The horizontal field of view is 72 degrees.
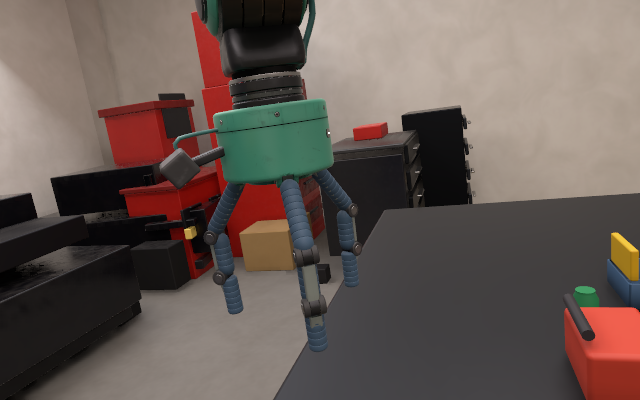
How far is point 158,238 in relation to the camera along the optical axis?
3.811m

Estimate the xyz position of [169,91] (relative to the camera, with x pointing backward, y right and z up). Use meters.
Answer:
(-5.612, -1.904, 1.373)

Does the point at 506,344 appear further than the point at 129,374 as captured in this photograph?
No

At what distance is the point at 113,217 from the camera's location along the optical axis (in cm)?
393.6

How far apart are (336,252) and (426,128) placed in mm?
1402

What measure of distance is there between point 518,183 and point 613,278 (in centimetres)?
411.2

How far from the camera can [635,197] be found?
4.847ft

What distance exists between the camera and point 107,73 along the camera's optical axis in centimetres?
568.1

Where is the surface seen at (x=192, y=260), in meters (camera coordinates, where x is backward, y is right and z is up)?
(-3.797, -1.092, -0.518)

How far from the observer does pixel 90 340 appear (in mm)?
2709

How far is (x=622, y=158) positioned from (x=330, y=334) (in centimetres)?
462.3

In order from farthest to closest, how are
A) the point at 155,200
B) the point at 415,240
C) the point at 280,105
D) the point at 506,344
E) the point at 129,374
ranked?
the point at 155,200 → the point at 129,374 → the point at 415,240 → the point at 506,344 → the point at 280,105

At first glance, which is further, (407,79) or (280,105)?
(407,79)

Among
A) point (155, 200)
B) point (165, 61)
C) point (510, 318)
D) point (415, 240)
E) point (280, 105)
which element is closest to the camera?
point (280, 105)

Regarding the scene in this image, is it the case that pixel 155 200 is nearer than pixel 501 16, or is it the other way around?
pixel 155 200

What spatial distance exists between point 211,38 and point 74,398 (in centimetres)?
290.1

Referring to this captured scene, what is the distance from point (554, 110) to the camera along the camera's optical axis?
4433mm

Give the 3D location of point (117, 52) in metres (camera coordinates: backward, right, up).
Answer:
(-5.694, -2.600, 1.894)

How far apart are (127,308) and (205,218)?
1.001 meters

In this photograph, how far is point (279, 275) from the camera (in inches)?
143.38

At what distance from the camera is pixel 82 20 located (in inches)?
210.93

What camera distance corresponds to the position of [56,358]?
249.9 cm

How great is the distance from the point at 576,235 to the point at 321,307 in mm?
1116
